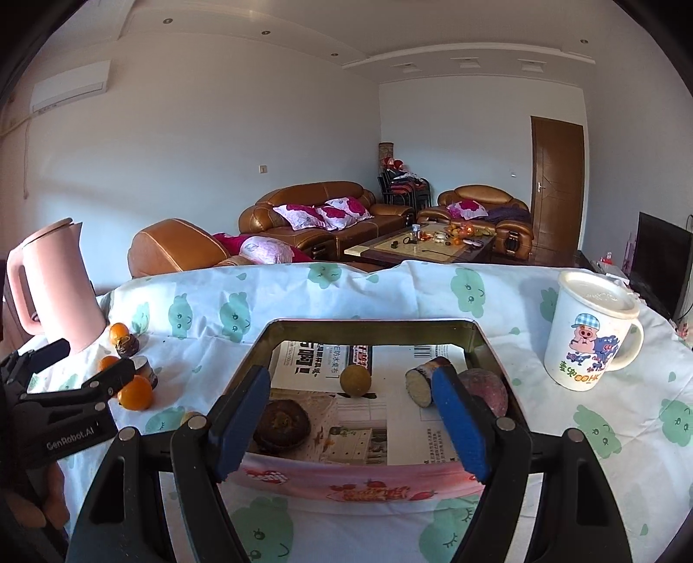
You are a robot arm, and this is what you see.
**Say how far the dark fruit at 281,427 is from the purplish fruit at 485,390. [cm] Use a full sentence.**
The 3D distance between the dark fruit at 281,427 and the purplish fruit at 485,390 comes to 13.8 centimetres.

**I want to know how far the yellowish round fruit at 355,380 is from the newspaper-lined tin box at 373,323. [cm] Use a full sentence.**
The actual distance between the yellowish round fruit at 355,380 and the newspaper-lined tin box is close to 5.8 centimetres.

**Width across the yellowish round fruit at 355,380, please. [cm] Use a full sentence.**
The estimated width of the yellowish round fruit at 355,380 is 2.6 centimetres.

